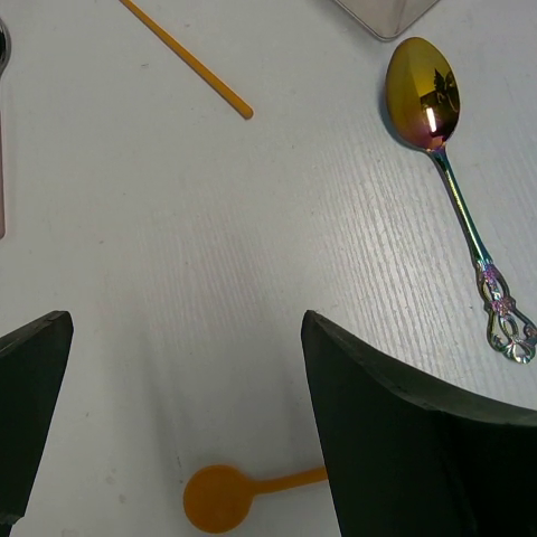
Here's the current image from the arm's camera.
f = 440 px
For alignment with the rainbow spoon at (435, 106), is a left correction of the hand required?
no
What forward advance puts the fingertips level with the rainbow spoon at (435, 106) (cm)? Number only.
16.6
